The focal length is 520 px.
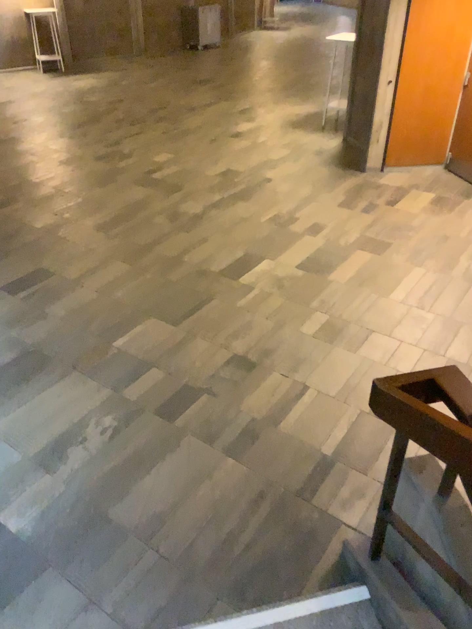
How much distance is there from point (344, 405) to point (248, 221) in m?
2.46

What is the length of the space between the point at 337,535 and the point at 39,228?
3.89 metres

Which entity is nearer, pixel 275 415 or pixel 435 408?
pixel 435 408

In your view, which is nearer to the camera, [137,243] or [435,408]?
[435,408]

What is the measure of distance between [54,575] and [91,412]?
0.94 m

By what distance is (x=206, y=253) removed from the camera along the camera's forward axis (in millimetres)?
4504

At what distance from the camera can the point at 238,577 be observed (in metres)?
2.17

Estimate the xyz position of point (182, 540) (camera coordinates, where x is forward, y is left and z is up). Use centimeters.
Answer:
(231, 24, -103)

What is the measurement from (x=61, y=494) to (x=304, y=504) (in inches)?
45.9

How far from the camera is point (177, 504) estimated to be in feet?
8.09

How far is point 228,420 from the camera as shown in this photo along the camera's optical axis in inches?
115

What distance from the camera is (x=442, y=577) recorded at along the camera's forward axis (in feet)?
5.04

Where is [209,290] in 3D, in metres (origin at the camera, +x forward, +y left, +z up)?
(4.03, 0.20, 0.14)

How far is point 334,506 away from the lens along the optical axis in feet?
8.07

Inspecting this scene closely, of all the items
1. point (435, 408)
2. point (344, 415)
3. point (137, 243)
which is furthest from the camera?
point (137, 243)

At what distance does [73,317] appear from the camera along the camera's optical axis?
3.73 meters

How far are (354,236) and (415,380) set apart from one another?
321 centimetres

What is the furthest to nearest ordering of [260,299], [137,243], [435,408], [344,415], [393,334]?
[137,243], [260,299], [393,334], [344,415], [435,408]

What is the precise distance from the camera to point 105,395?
3068 millimetres

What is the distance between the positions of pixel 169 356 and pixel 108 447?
0.79 metres

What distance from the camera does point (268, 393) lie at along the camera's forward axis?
3090 millimetres

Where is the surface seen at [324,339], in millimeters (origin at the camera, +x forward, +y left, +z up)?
(3523, -605, -212)

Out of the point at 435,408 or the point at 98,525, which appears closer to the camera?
the point at 435,408
